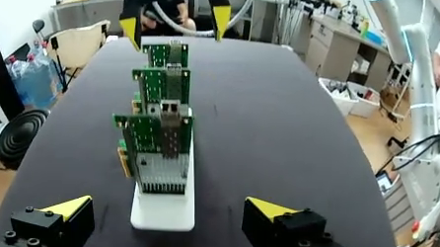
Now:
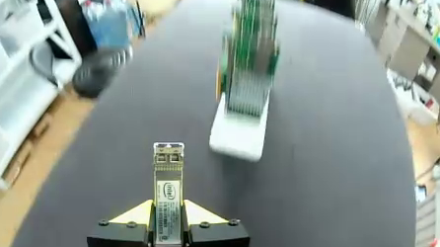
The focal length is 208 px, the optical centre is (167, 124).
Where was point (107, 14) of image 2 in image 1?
[30, 71]
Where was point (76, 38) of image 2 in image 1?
[1, 98]
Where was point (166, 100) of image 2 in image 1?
[78, 180]
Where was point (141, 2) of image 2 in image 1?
[61, 57]
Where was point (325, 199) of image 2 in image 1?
out of view
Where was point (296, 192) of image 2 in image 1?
out of view
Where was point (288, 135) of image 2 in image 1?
[222, 197]
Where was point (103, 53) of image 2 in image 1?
[24, 117]
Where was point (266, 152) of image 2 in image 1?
[199, 224]
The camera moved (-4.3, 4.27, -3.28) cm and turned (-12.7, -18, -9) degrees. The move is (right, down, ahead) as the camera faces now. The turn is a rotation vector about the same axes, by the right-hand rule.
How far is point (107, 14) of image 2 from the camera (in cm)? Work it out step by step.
In image 1: (30, 71)
Lens distortion: too large to triangulate
Depth ≈ 159.4 cm
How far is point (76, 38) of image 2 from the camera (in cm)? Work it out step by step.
In image 1: (1, 98)
Lens distortion: too large to triangulate
Depth ≈ 163.4 cm
